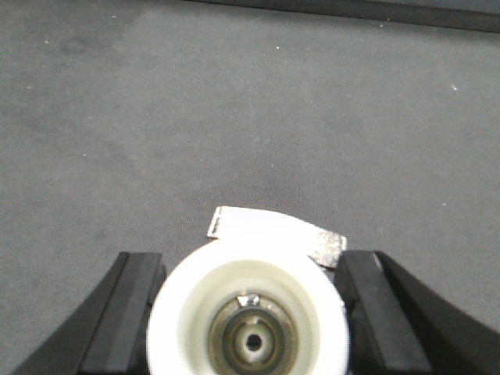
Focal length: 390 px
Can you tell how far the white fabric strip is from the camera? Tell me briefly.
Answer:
Maybe 309 mm.
